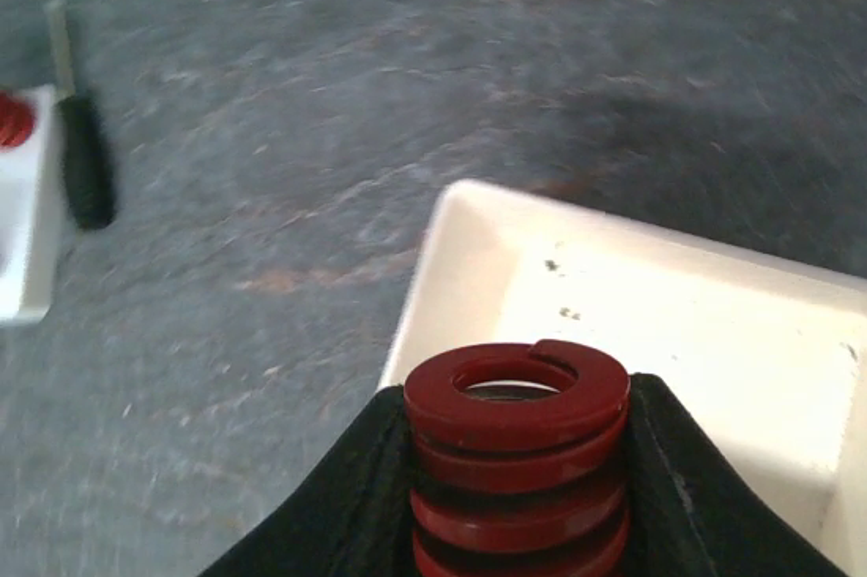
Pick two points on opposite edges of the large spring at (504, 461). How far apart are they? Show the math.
Real size ~ 2.8 cm
Endpoints: (416, 461), (621, 461)
Apparent size = 621 - 416 = 205 px
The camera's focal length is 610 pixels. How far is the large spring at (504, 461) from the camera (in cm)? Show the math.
Distance from the camera = focal length * real size / apparent size = 610 * 2.8 / 205 = 8.3 cm
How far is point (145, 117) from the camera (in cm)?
31.2
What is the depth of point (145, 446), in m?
0.269
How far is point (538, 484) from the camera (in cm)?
7.6
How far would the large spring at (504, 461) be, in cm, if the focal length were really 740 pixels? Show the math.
Distance from the camera = focal length * real size / apparent size = 740 * 2.8 / 205 = 10.1 cm
